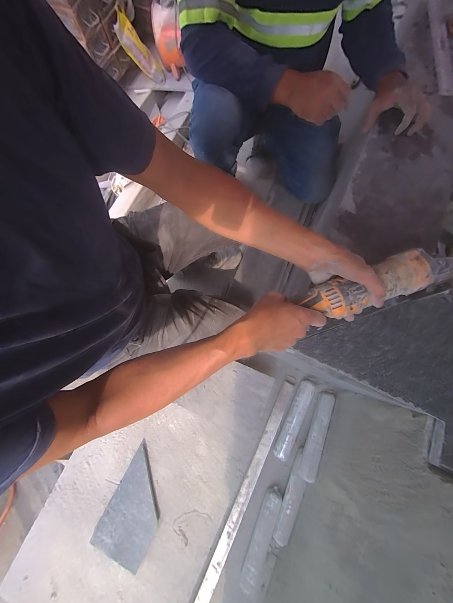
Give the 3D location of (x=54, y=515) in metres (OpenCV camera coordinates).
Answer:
(-0.578, 0.721, 0.736)

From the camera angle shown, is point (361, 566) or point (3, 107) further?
point (361, 566)

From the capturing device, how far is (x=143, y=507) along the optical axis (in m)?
0.71

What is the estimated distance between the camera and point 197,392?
2.319 feet

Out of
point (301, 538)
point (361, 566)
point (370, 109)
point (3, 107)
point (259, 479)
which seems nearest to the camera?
point (3, 107)

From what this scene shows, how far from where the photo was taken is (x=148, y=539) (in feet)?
2.23

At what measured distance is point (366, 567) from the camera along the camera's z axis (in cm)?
41.8

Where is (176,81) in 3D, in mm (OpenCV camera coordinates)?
(-453, -1990, 1974)

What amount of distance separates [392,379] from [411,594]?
313mm

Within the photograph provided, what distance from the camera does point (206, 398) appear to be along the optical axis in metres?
0.70

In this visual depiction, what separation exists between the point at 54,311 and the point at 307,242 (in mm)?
339

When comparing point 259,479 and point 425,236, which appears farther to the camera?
point 259,479

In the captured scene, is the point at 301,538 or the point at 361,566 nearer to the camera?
the point at 361,566

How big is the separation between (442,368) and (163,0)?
2.96 meters

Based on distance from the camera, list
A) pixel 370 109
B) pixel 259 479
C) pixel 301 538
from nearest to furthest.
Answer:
1. pixel 370 109
2. pixel 301 538
3. pixel 259 479

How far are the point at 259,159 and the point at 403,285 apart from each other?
858 mm

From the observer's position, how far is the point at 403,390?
1.315 ft

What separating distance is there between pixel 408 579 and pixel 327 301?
45.8cm

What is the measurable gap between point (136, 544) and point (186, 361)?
82.0cm

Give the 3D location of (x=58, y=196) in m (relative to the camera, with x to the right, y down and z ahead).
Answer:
(-0.148, -0.093, 0.193)

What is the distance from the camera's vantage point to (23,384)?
18.6cm

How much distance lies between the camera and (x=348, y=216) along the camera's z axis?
48.0 cm

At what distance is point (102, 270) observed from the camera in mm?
275
